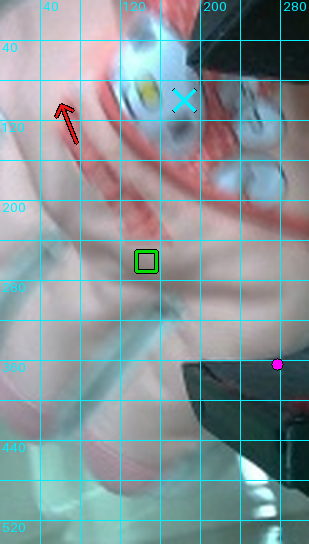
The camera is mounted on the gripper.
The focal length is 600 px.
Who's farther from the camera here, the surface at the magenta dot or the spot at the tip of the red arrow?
spot at the tip of the red arrow
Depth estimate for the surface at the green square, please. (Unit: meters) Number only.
0.112
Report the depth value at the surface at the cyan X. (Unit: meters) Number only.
0.107
